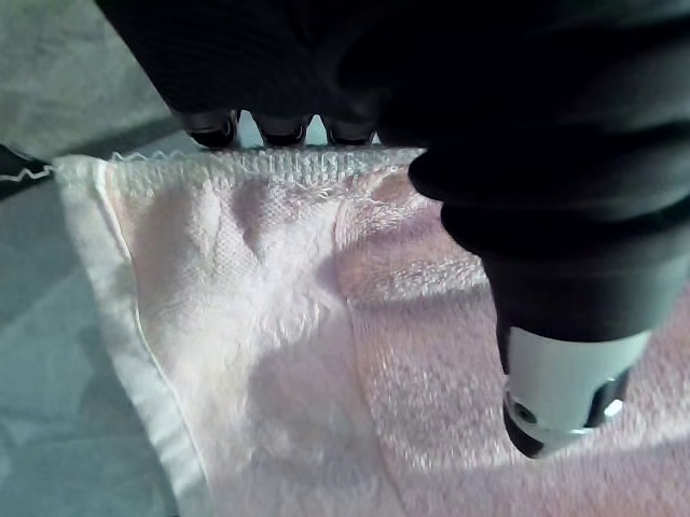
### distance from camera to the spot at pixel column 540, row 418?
79 millimetres

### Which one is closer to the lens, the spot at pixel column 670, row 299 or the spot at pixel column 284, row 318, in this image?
the spot at pixel column 670, row 299

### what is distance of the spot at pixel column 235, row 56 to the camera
64 millimetres

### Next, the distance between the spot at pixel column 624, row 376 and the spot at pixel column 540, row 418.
22 millimetres

